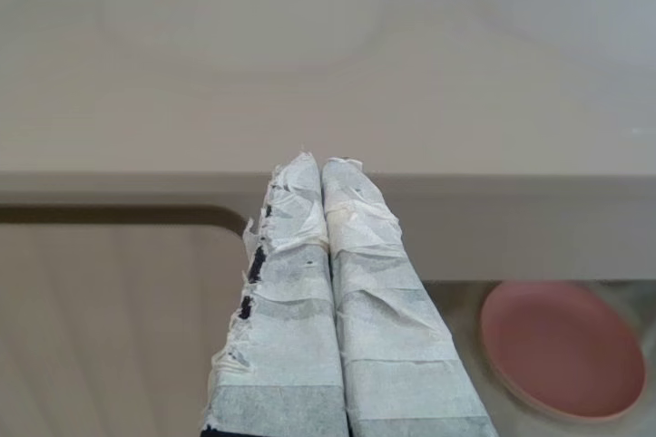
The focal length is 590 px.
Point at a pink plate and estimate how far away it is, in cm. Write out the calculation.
Position in the image: (565, 357)
Edges: (485, 351), (641, 351)
Apparent span = 641 − 485 = 156 px
Real span ≈ 19.3 cm
Depth = focal length × real span ÷ apparent span = 590 × 19.3 ÷ 156 = 73.0 cm
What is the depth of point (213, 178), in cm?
30.2
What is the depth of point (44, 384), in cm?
42.8
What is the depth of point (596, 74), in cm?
38.1
